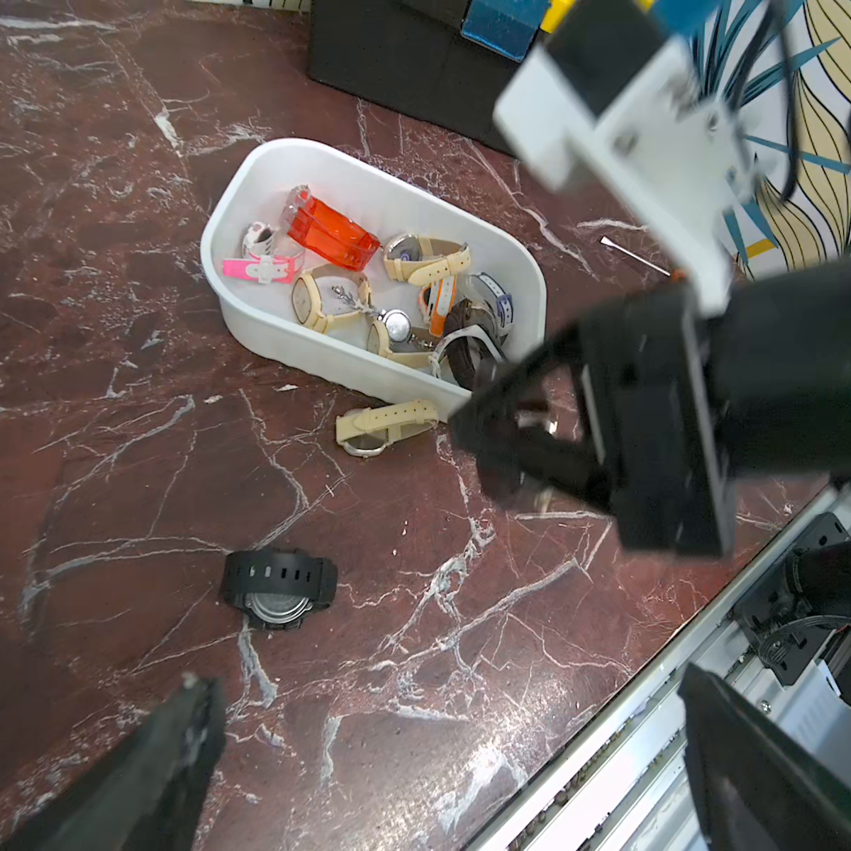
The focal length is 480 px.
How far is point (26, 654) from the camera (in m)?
0.24
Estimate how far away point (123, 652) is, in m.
0.26
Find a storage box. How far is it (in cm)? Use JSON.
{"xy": [288, 343], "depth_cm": 31.8}
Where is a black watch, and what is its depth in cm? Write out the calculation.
Pixel: (279, 589)
Opposite edges: (222, 581), (334, 596)
Span in the image = sqrt((334 - 222)**2 + (596 - 581)**2) = 113 px
Actual span ~ 5.8 cm
Depth = focal length * actual span / span in the image = 480 * 5.8 / 113 = 24.6 cm
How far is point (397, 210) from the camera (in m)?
0.40
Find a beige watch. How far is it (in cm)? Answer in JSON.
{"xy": [386, 427], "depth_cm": 36.1}
